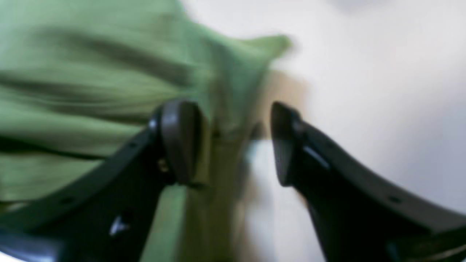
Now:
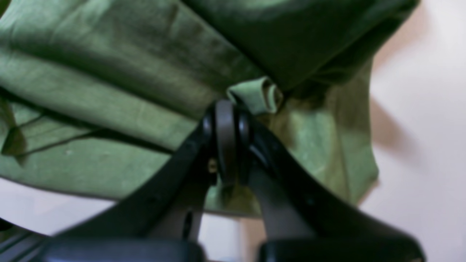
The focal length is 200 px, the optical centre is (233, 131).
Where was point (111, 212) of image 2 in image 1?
on the gripper
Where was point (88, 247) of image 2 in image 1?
on the gripper
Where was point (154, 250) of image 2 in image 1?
on the gripper
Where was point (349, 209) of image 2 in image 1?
on the gripper
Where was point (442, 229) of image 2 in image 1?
out of view
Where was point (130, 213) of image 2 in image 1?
on the gripper
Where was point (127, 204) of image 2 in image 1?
on the gripper
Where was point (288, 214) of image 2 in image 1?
on the gripper
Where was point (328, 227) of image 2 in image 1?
on the gripper
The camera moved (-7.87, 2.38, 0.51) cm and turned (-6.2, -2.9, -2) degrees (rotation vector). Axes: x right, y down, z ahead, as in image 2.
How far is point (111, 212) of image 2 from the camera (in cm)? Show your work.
In image 1: it moves with the camera, so can't triangulate
Depth ≈ 5.2 cm
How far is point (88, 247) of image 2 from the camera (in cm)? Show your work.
In image 1: it moves with the camera, so can't triangulate
Depth ≈ 3.7 cm
